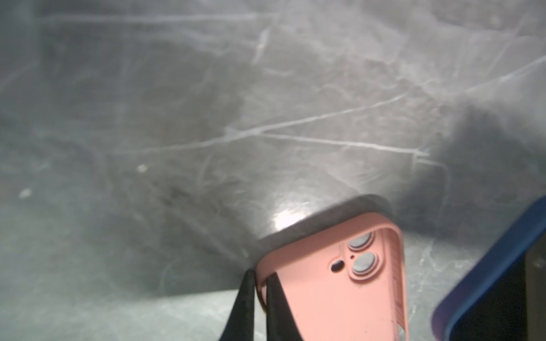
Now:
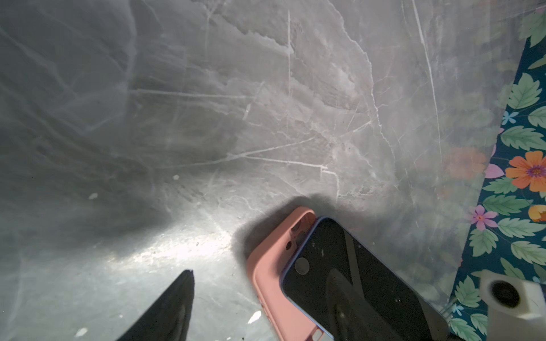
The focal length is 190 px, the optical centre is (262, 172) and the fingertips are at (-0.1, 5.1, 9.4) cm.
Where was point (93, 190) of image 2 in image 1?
[23, 185]
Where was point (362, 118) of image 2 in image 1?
[530, 49]
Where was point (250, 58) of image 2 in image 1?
out of view
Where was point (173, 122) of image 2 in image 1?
[123, 75]
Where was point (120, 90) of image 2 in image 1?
[24, 19]
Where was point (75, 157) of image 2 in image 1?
out of view
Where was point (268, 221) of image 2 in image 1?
[303, 239]
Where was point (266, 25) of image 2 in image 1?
out of view
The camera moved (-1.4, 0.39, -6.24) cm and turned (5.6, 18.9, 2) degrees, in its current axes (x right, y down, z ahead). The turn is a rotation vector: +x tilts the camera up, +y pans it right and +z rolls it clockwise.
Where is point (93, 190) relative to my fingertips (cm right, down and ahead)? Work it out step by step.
In image 1: (23, 185)
Lens distortion: small
With the camera's turn undone = (23, 185) rotated by (-5.6, -18.9, -2) degrees = (-282, 241)
Shift in x = -282 - 93 = -375 px
Pixels from centre = -282 - 262 = -544 px
Depth = (focal length · move right - pixels from centre · move ahead) / shift = (190 · (-1.4) - (-544) · (-6.24)) / (-375) = (-266 - 3394.56) / (-375) = -3660.56 / (-375) = 9.8 cm
Right of the camera = (x - centre x) · depth / focal length = (93 - 262) · 9.8 / 190 = -8.7 cm
Down from the camera = (y - centre y) · depth / focal length = (190 - 172) · 9.8 / 190 = 0.9 cm
Offset = (right, down, depth) - fingertips = (-8.7, 0.9, 9.8) - (-0.1, 5.1, 9.4) = (-8.6, -4.2, 0.4) cm
Between the fingers? no
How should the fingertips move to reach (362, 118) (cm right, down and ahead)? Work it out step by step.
In image 1: (530, 49)
Lens distortion: small
With the camera's turn undone = (530, 49) rotated by (-5.6, -18.9, -2) degrees = (390, 98)
Shift in x = 390 - 362 = 28 px
Pixels from centre = 390 - 262 = 128 px
Depth = (focal length · move right - pixels from centre · move ahead) / shift = (190 · (-1.4) - 128 · (-6.24)) / 28 = (-266 - (-798.72)) / 28 = 532.72 / 28 = 19.0 cm
Right of the camera ≈ 10.1 cm
Down from the camera ≈ -5.0 cm
Offset = (right, down, depth) - fingertips = (10.1, -5.0, 19.0) - (-0.1, 5.1, 9.4) = (10.2, -10.1, 9.6) cm
Between the fingers? no
